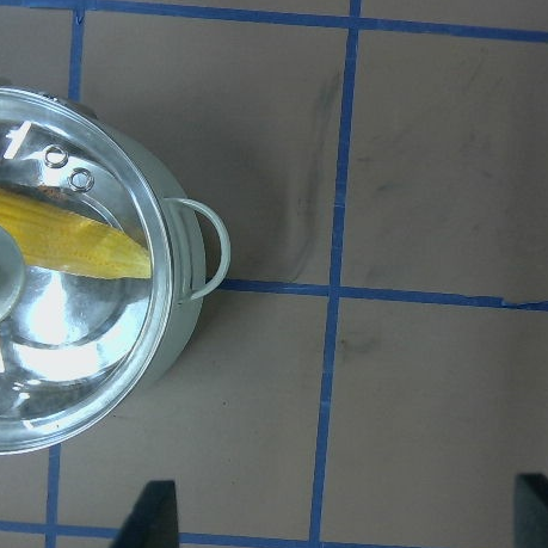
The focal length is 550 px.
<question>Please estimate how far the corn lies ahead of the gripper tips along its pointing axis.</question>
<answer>About 25.0 centimetres.</answer>
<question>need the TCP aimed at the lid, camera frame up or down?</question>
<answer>Up.</answer>
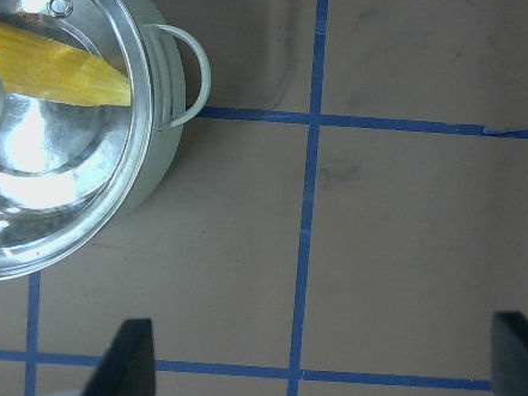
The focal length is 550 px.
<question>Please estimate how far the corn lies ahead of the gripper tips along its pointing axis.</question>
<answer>About 24.9 centimetres.</answer>
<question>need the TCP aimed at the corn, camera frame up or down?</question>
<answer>Up.</answer>
